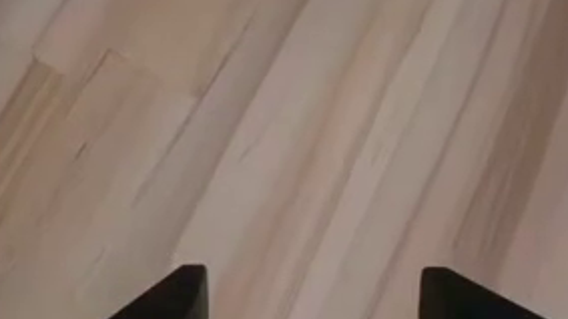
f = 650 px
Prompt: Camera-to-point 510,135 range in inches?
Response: ~13.2 inches

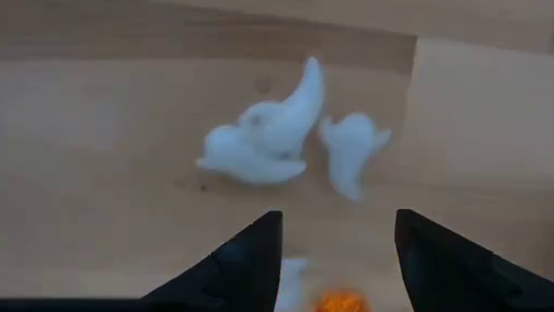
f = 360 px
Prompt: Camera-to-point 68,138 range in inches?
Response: ~4.8 inches

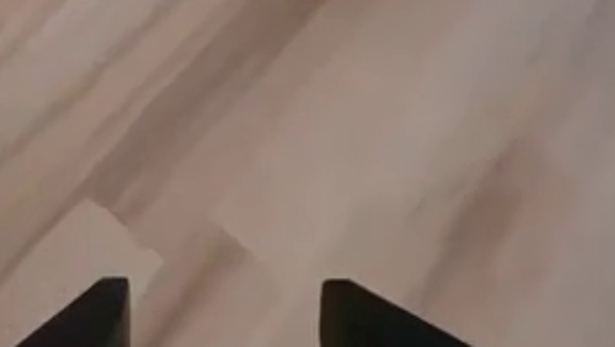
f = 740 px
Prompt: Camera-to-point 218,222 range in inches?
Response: ~11.9 inches

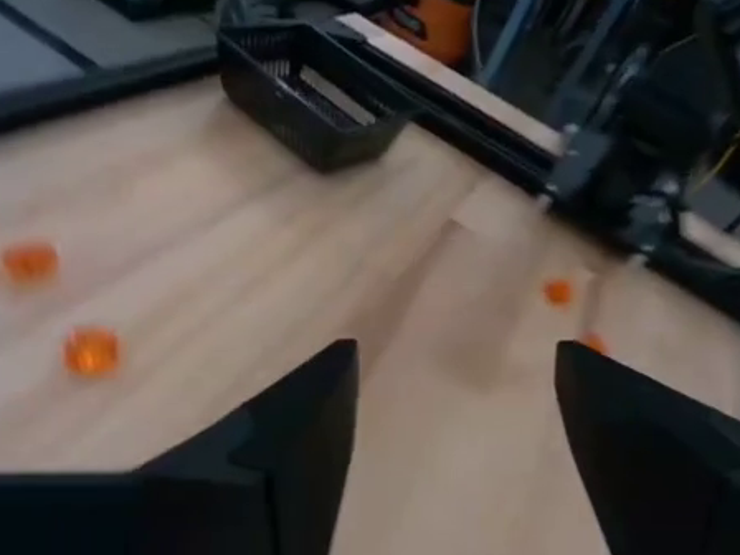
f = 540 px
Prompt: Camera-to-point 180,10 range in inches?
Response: ~92.6 inches

